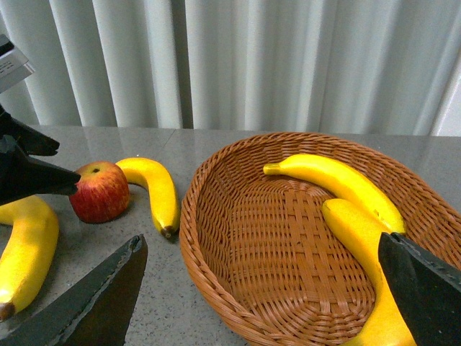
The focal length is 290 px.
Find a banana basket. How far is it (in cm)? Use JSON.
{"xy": [266, 262], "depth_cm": 28.1}
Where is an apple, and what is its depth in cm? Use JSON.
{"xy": [99, 200], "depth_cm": 33.0}
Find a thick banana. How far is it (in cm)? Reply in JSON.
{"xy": [27, 255], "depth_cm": 25.6}
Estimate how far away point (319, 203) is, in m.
0.37
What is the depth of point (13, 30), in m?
0.55
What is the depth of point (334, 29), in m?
0.56
